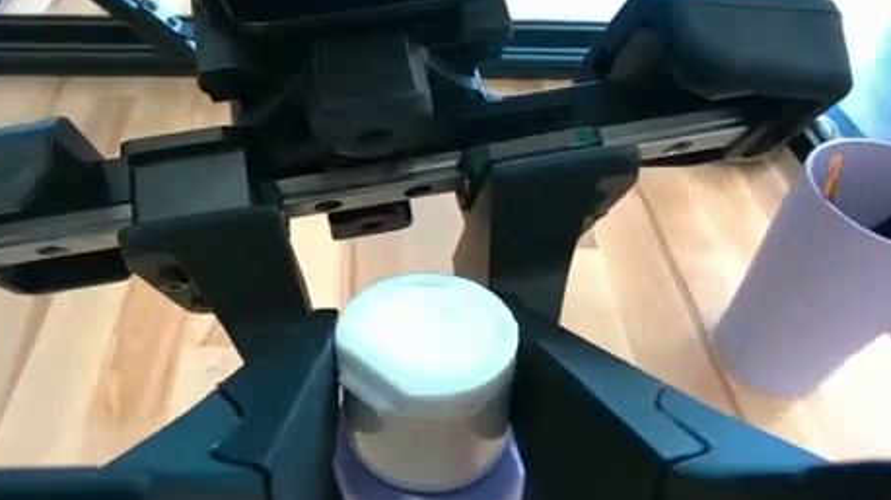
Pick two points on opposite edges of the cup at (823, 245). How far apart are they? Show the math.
Physical span ~ 7.9 cm
Opposite edges: (787, 198), (887, 329)
Span in pixels = sqrt((887 - 787)**2 + (329 - 198)**2) = 165 px
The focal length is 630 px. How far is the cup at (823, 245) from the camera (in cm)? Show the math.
Distance = focal length * physical span / span in pixels = 630 * 7.9 / 165 = 30.2 cm
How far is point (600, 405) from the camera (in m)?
0.070
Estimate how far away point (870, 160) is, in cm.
30.1
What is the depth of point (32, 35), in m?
0.579
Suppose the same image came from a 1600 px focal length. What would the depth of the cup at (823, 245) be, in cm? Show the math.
Distance = focal length * physical span / span in pixels = 1600 * 7.9 / 165 = 76.6 cm
